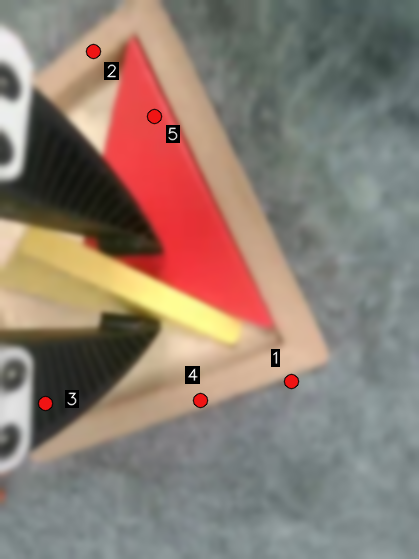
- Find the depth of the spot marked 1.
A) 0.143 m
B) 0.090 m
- A
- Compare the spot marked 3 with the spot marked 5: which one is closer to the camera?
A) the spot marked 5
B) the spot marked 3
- B
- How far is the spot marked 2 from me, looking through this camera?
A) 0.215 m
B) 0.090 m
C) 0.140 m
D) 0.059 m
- C
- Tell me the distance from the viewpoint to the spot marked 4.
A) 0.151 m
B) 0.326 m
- A
